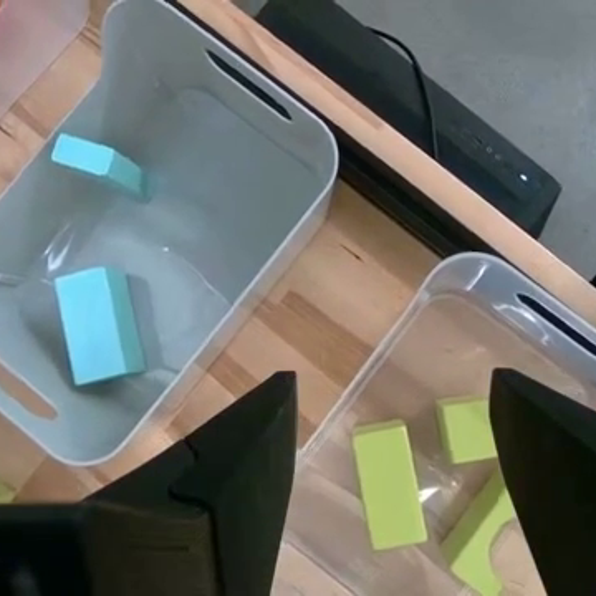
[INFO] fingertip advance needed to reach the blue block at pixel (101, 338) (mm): 168
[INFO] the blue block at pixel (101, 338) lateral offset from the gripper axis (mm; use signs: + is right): -145
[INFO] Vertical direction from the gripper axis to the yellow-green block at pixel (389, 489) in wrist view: down
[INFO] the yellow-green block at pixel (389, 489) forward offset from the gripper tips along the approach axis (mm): 133
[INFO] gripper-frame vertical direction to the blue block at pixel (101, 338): down
